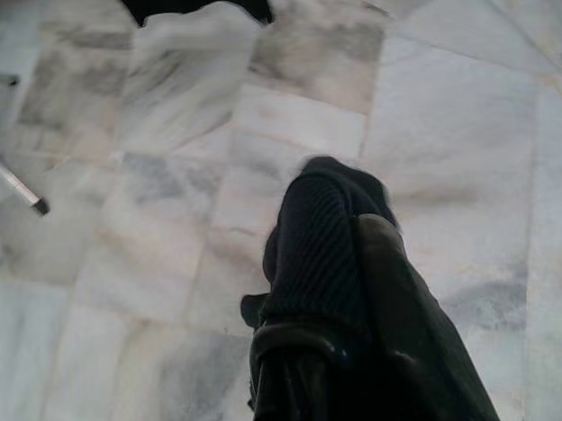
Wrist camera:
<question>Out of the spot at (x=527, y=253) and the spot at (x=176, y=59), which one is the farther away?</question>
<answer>the spot at (x=176, y=59)</answer>
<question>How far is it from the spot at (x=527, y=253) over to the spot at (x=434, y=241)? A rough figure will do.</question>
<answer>approximately 6 in</answer>
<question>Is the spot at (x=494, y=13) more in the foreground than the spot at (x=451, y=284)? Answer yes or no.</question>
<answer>no</answer>
